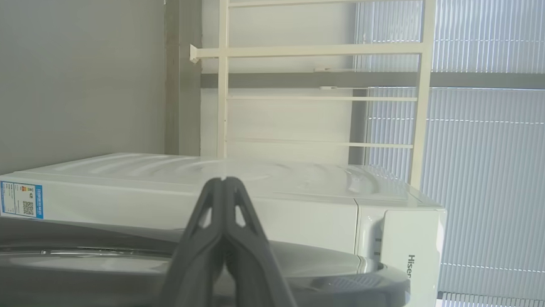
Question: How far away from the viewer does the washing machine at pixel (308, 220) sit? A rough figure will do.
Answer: about 456 millimeters

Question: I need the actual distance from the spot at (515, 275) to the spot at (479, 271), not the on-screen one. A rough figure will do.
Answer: about 128 millimeters

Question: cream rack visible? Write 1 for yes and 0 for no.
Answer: 1

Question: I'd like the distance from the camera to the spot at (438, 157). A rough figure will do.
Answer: about 1224 millimeters

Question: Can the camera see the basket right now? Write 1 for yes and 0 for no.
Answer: 0

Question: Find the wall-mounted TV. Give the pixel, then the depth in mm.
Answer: This photo doesn't show any wall-mounted TV.

